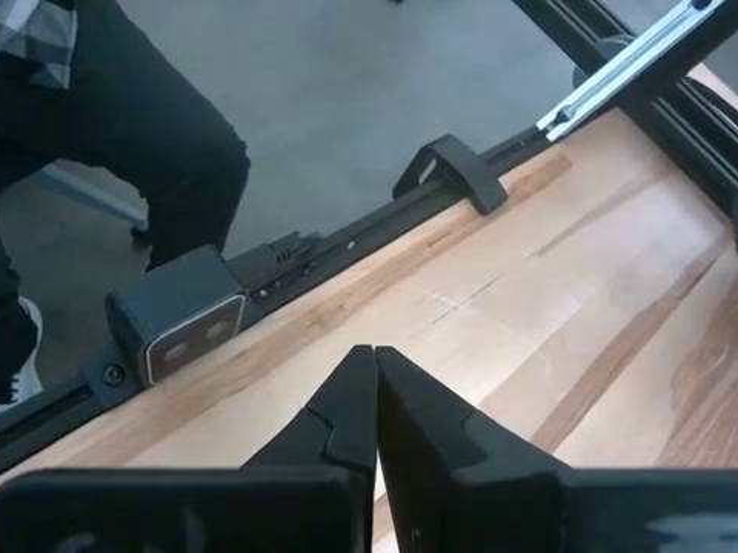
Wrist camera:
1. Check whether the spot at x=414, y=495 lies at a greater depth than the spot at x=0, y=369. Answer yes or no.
no
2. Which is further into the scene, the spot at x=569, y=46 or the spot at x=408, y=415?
the spot at x=569, y=46
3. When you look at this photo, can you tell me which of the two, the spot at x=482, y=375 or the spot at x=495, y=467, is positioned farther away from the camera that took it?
the spot at x=482, y=375
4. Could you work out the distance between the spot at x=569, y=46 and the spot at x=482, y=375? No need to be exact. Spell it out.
thirty-four centimetres
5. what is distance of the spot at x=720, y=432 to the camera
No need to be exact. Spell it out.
thirty-two centimetres
